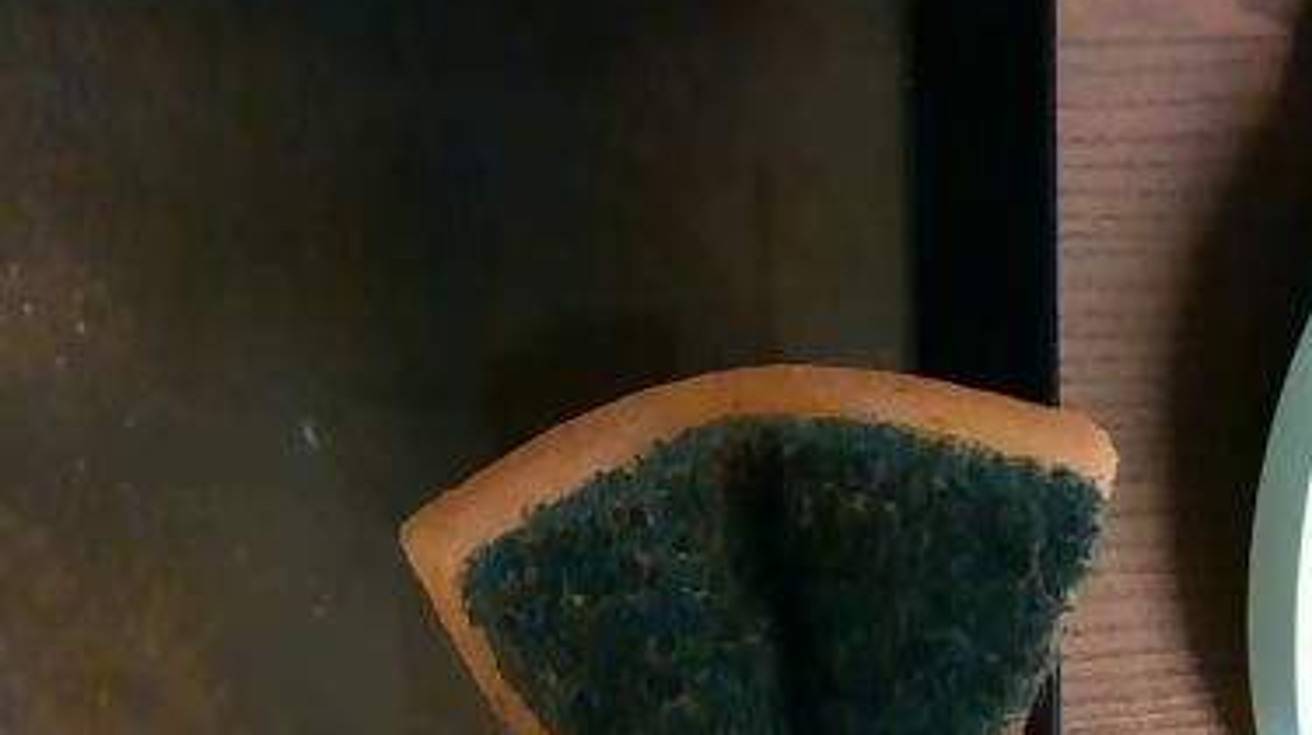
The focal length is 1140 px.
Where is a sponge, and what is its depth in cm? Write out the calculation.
Position in the image: (757, 568)
Edge pixels: (438, 607), (1033, 695)
Span in pixels = sqrt((1033 - 438)^2 + (695 - 607)^2) = 601 px
True span ≈ 4.2 cm
Distance = focal length * true span / span in pixels = 1140 * 4.2 / 601 = 8.0 cm
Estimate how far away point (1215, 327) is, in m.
0.20
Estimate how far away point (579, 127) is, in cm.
17.1
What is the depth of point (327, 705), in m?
0.17
